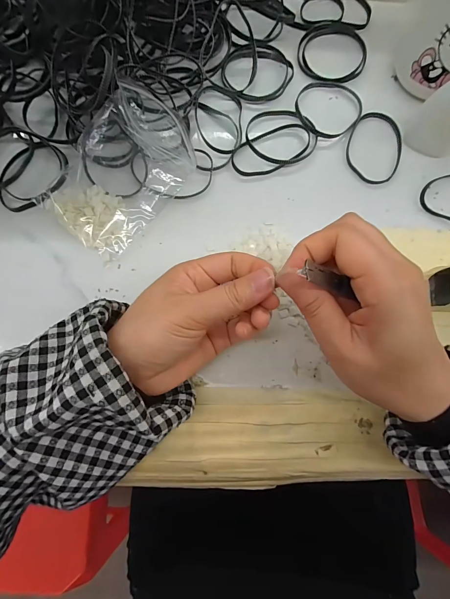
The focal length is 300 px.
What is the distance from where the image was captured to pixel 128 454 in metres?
0.206

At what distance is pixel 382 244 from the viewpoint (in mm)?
167

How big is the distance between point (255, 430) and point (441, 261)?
0.685ft

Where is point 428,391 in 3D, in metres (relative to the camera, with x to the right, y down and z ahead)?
(0.110, 0.050, 0.164)

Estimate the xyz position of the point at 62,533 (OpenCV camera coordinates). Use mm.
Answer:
(-253, 366, 474)

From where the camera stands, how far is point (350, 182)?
27.0cm

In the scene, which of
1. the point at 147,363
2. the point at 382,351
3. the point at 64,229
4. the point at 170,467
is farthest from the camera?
the point at 64,229

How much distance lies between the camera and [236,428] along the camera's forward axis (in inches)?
8.99

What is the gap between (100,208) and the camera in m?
0.255

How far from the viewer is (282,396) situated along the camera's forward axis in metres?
0.238

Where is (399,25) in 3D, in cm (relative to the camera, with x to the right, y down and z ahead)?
(16.4, -25.9, 28.6)

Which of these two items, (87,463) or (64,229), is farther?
(64,229)

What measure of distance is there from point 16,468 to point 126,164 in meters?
0.234

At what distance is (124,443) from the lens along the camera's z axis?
0.204 meters

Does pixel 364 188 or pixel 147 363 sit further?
pixel 364 188

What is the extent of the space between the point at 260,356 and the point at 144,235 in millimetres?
139

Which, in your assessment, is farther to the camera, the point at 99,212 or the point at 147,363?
the point at 99,212

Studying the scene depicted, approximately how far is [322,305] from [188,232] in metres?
0.139

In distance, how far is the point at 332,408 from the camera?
237 mm

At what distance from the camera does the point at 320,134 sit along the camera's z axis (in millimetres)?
278

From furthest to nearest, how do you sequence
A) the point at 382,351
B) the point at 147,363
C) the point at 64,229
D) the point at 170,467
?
1. the point at 64,229
2. the point at 170,467
3. the point at 147,363
4. the point at 382,351

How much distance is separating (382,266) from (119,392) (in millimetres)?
150

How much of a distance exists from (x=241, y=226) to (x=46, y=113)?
21.2cm
